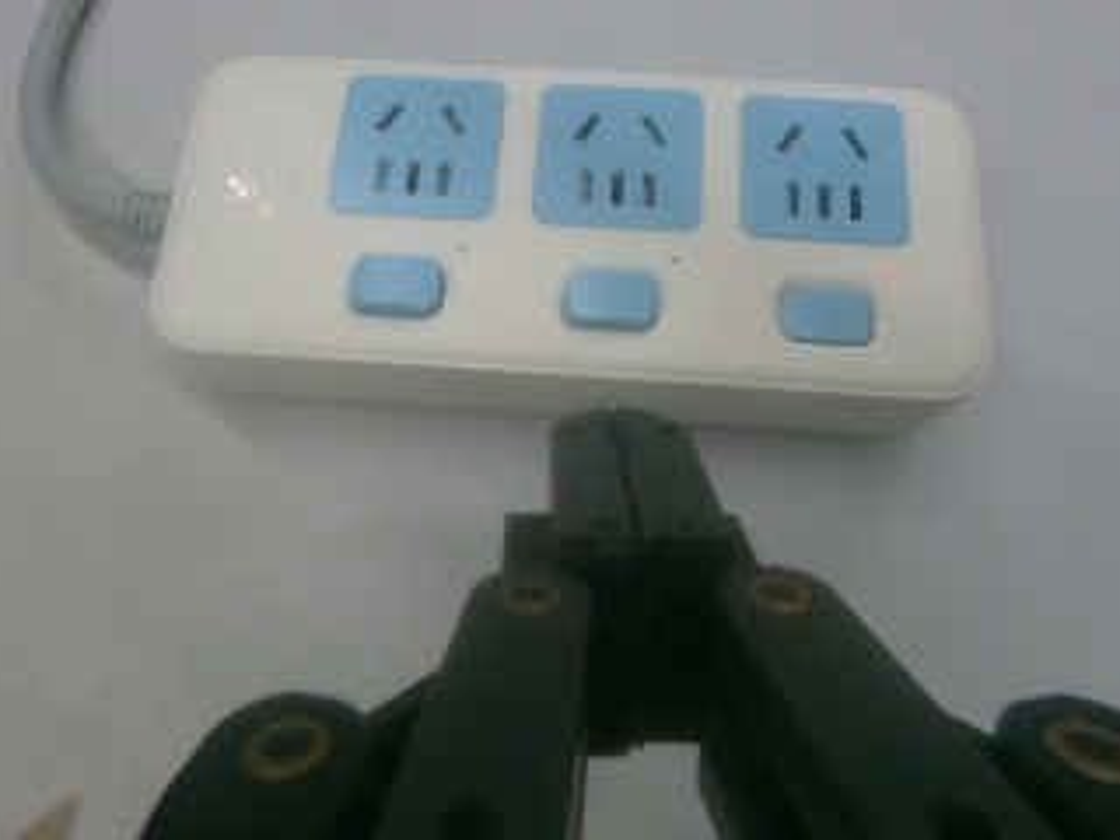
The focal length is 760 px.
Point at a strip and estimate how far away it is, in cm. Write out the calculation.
Location: (568, 236)
Edge pixels: (170, 214), (984, 268)
Size in pixels = sqrt((984 - 170)^2 + (268 - 214)^2) = 816 px
Real size: about 16.3 cm
Depth = focal length * real size / size in pixels = 760 * 16.3 / 816 = 15.2 cm
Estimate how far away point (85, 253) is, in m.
0.185
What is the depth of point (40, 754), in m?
0.155
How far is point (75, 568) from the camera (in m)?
0.165
